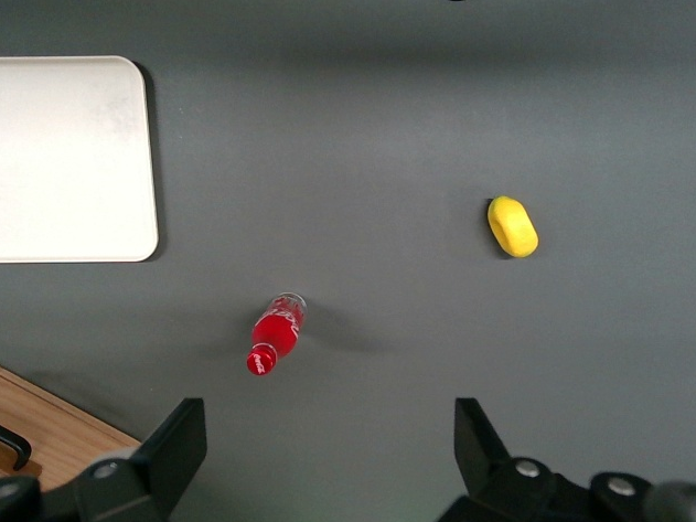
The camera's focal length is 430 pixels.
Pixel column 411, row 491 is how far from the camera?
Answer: 0.664 m
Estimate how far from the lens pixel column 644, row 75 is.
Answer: 0.557 m
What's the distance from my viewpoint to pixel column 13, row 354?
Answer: 0.628 m
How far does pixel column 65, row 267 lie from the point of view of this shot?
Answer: 0.605 m
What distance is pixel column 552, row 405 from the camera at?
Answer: 0.638 m
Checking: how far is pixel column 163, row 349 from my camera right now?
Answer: 0.625 m
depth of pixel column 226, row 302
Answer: 0.613 m
